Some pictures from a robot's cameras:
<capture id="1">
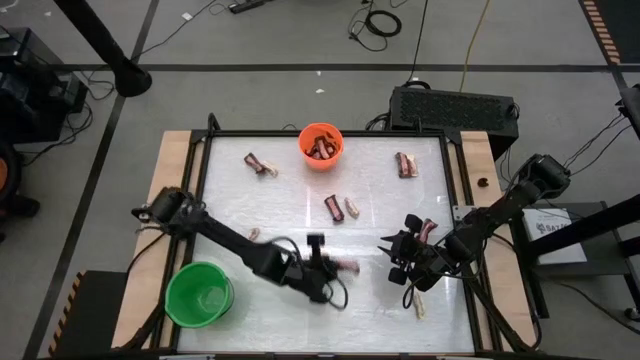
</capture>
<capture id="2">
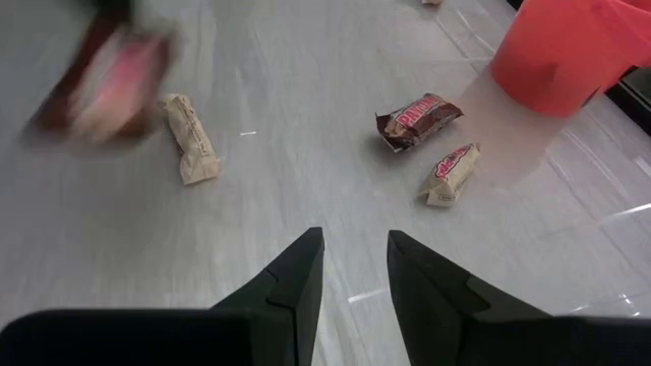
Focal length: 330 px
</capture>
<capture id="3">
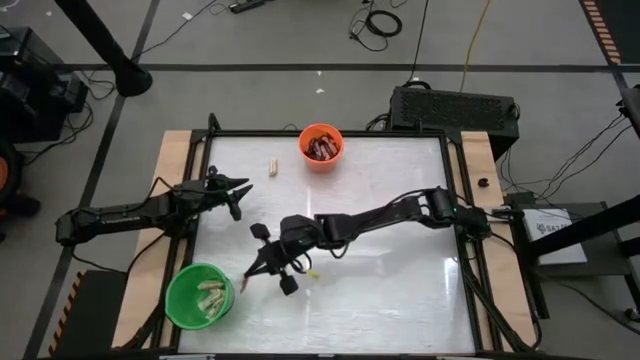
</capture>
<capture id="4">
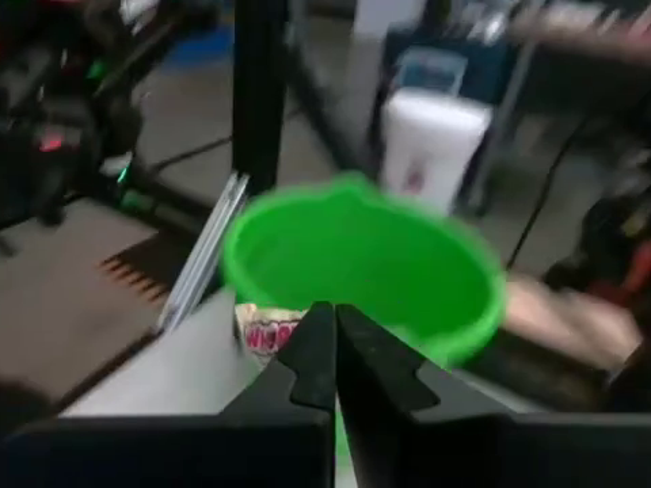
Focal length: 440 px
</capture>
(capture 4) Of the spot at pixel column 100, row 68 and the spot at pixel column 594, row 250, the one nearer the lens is the spot at pixel column 100, row 68.
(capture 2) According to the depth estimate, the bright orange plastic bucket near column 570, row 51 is 29.2 centimetres from the camera.
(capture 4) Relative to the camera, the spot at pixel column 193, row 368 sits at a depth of 32.9 centimetres.
